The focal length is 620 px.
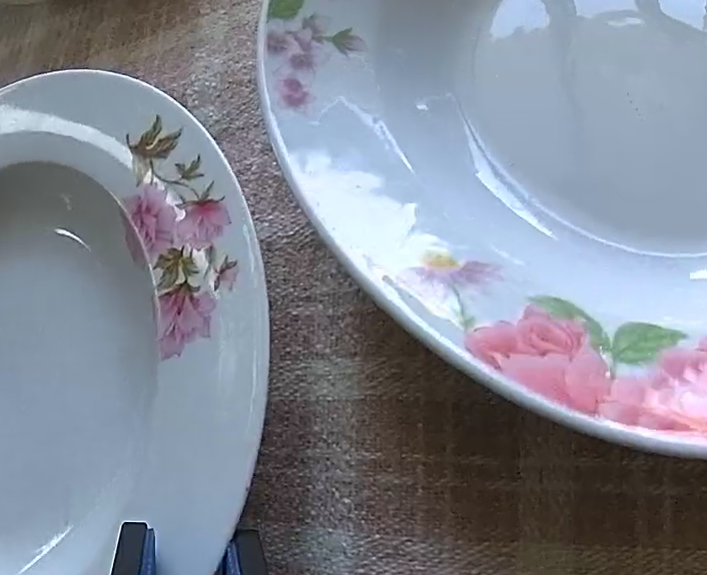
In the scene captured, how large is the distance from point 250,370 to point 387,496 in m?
0.041

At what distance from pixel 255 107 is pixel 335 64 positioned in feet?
0.131

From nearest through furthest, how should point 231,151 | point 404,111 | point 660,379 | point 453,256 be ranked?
point 660,379, point 453,256, point 404,111, point 231,151

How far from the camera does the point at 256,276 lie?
12.5 centimetres

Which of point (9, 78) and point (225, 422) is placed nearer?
point (225, 422)

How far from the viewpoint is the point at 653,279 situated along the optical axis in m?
0.119

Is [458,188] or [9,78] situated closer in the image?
[458,188]

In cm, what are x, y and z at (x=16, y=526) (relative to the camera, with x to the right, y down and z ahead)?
(-9.3, 6.6, 14.5)

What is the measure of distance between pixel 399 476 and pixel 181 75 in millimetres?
140

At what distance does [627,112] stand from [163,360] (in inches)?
4.99

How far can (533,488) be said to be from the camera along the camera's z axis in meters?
0.122

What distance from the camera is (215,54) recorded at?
186 millimetres

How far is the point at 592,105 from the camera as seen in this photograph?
143 mm

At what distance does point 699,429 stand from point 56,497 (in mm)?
152

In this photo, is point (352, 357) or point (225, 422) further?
point (352, 357)

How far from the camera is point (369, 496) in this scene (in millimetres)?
130

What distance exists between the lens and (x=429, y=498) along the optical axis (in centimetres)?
12.6

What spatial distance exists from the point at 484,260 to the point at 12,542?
0.472ft

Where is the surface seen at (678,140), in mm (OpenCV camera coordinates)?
(81, -38, 134)

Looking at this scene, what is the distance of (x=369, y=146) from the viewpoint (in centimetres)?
13.2

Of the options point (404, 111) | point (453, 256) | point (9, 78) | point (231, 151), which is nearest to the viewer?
point (453, 256)

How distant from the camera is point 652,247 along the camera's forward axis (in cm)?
12.5

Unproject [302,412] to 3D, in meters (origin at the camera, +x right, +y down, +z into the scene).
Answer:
(-0.012, 0.029, 0.142)
